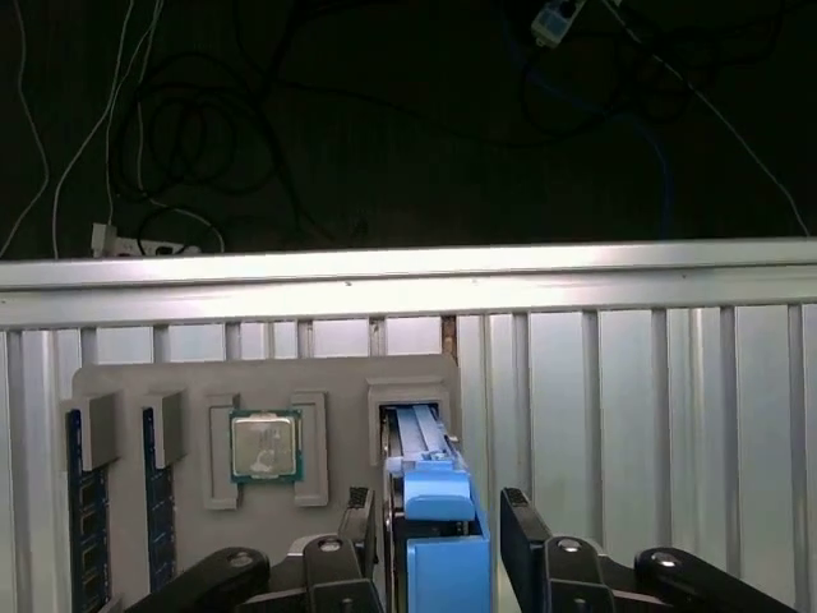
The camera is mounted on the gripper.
> Could a parallel gripper set to 0.014 metres close around the processor chip? Return a boolean.
False
> At what distance from the camera does the processor chip appear, in m? Digits only.
0.257
